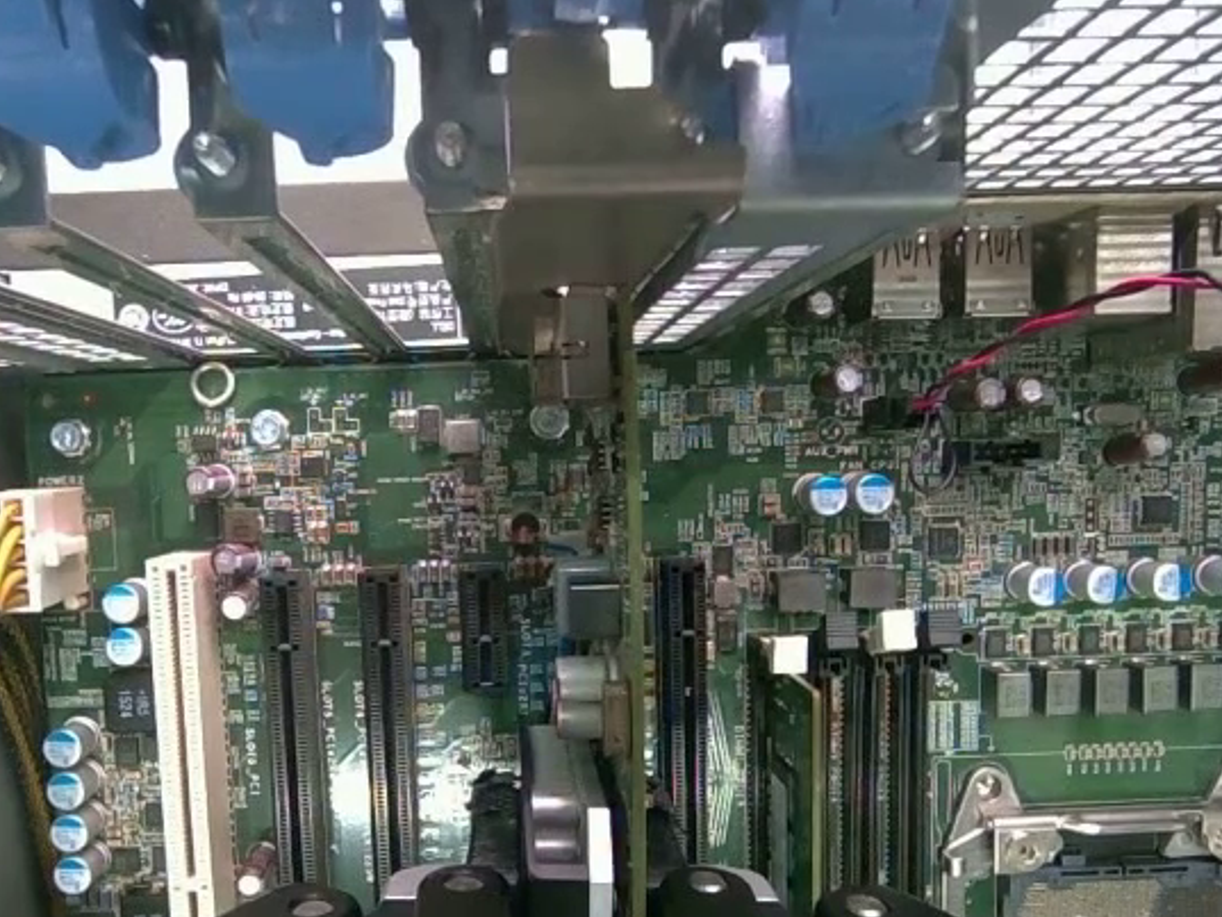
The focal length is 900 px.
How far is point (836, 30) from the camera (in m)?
0.065
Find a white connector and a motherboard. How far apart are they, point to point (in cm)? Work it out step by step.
White connector: pixel (53, 513), depth ≈ 17.3 cm
Motherboard: pixel (950, 642), depth ≈ 17.3 cm
Gap across the image ≈ 17.6 cm
Depth gap = 17.3 − 17.3 = 0.0 cm
Straight-line distance = √(gap across the image² + depth gap²) = √(17.6² + 0.0²) = 17.6 cm
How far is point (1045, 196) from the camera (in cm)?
15.0
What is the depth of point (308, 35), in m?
0.065
